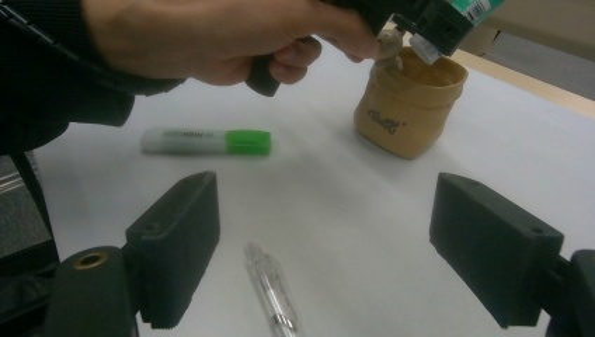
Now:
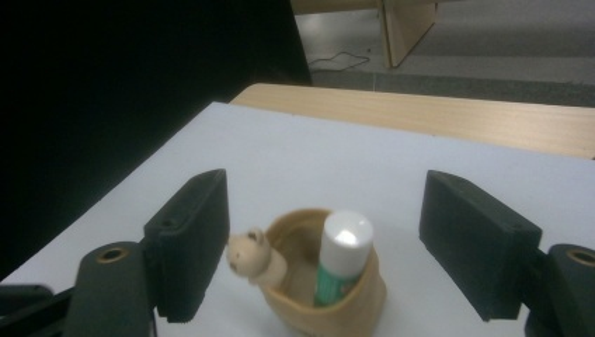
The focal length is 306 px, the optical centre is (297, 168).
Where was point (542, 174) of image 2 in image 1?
[567, 120]
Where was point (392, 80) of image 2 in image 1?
hidden
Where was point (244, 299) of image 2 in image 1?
[324, 114]
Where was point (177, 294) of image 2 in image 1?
on the gripper
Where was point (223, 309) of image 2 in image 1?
[306, 114]
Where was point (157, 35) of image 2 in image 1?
out of view
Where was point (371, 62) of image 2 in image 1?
hidden
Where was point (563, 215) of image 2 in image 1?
[573, 142]
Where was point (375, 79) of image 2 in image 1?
hidden
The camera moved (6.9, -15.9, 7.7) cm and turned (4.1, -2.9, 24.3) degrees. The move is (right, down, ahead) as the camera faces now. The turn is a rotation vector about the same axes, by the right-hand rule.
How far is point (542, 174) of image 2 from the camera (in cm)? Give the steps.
Match in image 1: (567, 120)
Lens distortion: small
Without the rotation = (567, 120) rotated by (-4.1, 2.9, -24.3) degrees = (548, 28)
Shift in y = 28 - 174 = -146 px
Pixels from centre = 28 - 168 = -140 px
Depth = (focal length * move down - pixels from centre * move ahead) / shift = (306 * (-15.9) - (-140) * 7.7) / (-146) = (-4865.4 - (-1078)) / (-146) = -3787.4 / (-146) = 25.9 cm
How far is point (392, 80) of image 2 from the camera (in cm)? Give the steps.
Match in image 1: hidden, so can't triangulate
Estimated depth ≈ 164.1 cm
